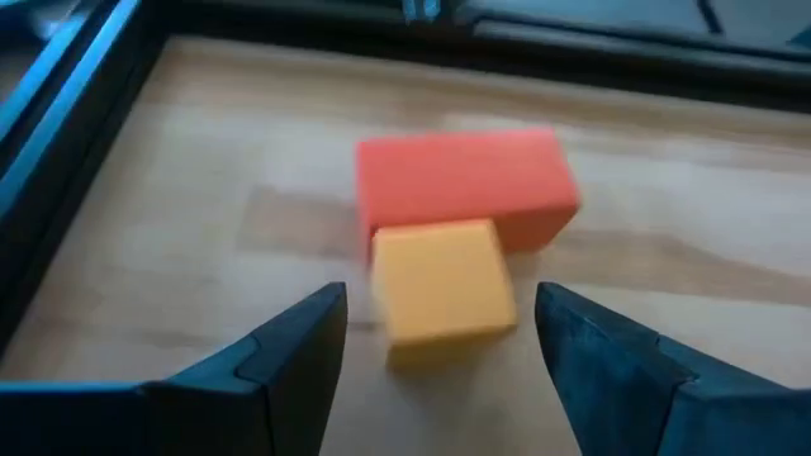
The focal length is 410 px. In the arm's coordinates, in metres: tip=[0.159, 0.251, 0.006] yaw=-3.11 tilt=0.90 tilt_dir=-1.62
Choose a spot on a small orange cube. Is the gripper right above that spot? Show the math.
Small orange cube: pixel (442, 290)
Spot straight below the gripper: (446, 303)
Offset right in the image ≈ -0.002 m
Offset up in the image ≈ -0.001 m
Image right, in the arm's axes = (cos(yaw), sin(yaw)) = (cos(-3.11), sin(-3.11)) = (-1.000, -0.032)
Image up, in the arm's axes = (-sin(yaw), cos(yaw)) = (0.032, -1.000)
Move = offset right × image right + offset up × image up = -0.002 × (-1.000, -0.032) + (-0.001) × (0.032, -1.000) = (0.002, 0.001) m
Goal = tip + move = (0.159, 0.251) + (0.002, 0.001) = (0.161, 0.252) m
Distance to move = √(0.002² + 0.001²) = 0.002 m
Lined up (within 0.02 m)? 0.002 < 0.02, so yes
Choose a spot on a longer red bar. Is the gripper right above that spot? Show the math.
Longer red bar: pixel (463, 184)
Spot straight below the gripper: (446, 303)
Offset right in the image ≈ 0.005 m
Offset up in the image ≈ 0.031 m
Image right, in the arm's axes = (cos(yaw), sin(yaw)) = (cos(-3.11), sin(-3.11)) = (-1.000, -0.032)
Image up, in the arm's axes = (-sin(yaw), cos(yaw)) = (0.032, -1.000)
Move = offset right × image right + offset up × image up = 0.005 × (-1.000, -0.032) + 0.031 × (0.032, -1.000) = (-0.004, -0.031) m
Goal = tip + move = (0.159, 0.251) + (-0.004, -0.031) = (0.155, 0.220) m
Distance to move = √((-0.004)² + (-0.031)²) = 0.031 m
Lined up (within 0.02 m)? 0.031 ≥ 0.02, so no
